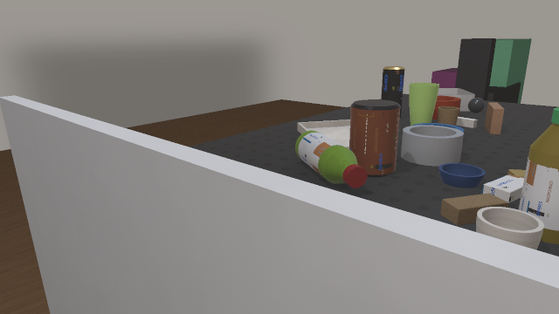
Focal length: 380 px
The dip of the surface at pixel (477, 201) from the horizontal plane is 1°.
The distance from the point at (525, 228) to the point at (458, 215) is 0.063 m.
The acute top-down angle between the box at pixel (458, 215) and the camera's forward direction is 76°.
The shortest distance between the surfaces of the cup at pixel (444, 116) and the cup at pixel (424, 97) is 0.007 m.
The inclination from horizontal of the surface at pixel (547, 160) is 90°.
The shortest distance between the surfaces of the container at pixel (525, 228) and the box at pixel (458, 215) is 0.018 m.
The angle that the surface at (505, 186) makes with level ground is 2°.
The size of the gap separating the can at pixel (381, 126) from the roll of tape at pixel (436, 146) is 0.047 m.
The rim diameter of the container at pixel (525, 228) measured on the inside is 0.049 m.
